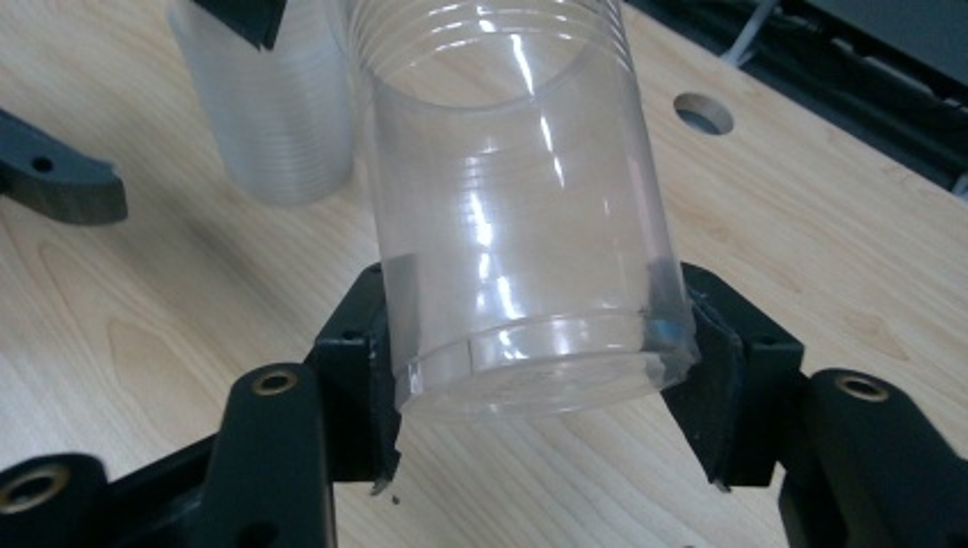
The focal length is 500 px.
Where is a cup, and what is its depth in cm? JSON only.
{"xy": [542, 318], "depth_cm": 6.5}
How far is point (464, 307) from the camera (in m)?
0.068
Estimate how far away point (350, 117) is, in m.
0.266
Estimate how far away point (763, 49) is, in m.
1.638
